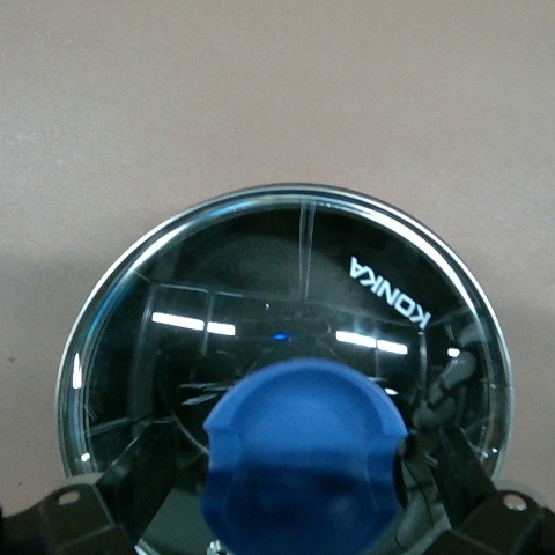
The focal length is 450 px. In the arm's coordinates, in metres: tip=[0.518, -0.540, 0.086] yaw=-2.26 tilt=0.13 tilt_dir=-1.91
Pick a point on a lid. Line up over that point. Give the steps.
Lid: at (264, 276)
Where the gripper would land: (307, 451)
Offset right in the image: about -0.015 m
Offset up in the image: about 0.063 m
Image right, in the arm's axes = (cos(yaw), sin(yaw)) = (cos(-2.26), sin(-2.26)) = (-0.636, -0.772)
Image up, in the arm's axes = (-sin(yaw), cos(yaw)) = (0.772, -0.636)
Move = offset right * image right + offset up * image up = -0.015 * (-0.636, -0.772) + 0.063 * (0.772, -0.636) = (0.058, -0.028) m
New position = tip + move = (0.518, -0.540) + (0.058, -0.028) = (0.576, -0.568) m
Distance to move = sqrt(0.058^2 + (-0.028)^2) = 0.064 m
Already lined up (within 0.02 m)? 0.064 >= 0.02, so no
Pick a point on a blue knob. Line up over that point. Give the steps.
Blue knob: at (304, 434)
Where the gripper would land: (307, 451)
Offset right in the image: about -0.002 m
Offset up in the image: about 0.019 m
Image right, in the arm's axes = (cos(yaw), sin(yaw)) = (cos(-2.26), sin(-2.26)) = (-0.636, -0.772)
Image up, in the arm's axes = (-sin(yaw), cos(yaw)) = (0.772, -0.636)
Move = offset right * image right + offset up * image up = -0.002 * (-0.636, -0.772) + 0.019 * (0.772, -0.636) = (0.016, -0.011) m
New position = tip + move = (0.518, -0.540) + (0.016, -0.011) = (0.534, -0.551) m
Distance to move = sqrt(0.016^2 + (-0.011)^2) = 0.019 m
Already lined up (within 0.02 m)? 0.019 < 0.02, so yes
